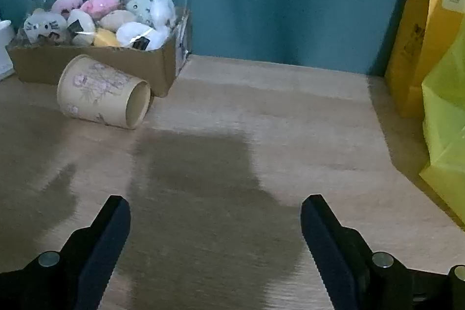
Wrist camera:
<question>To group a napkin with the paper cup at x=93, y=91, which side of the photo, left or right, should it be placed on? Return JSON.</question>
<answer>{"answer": "left"}</answer>
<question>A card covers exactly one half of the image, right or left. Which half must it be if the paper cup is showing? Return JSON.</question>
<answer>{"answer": "right"}</answer>
